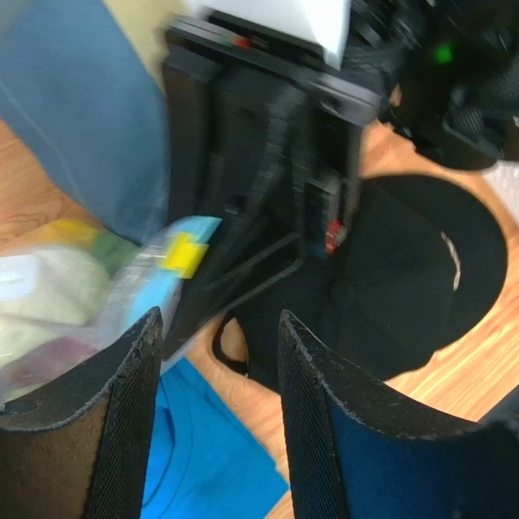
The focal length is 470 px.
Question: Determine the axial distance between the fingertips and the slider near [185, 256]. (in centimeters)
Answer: 3.1 cm

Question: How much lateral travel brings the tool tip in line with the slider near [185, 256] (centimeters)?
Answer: Left 1.3 cm

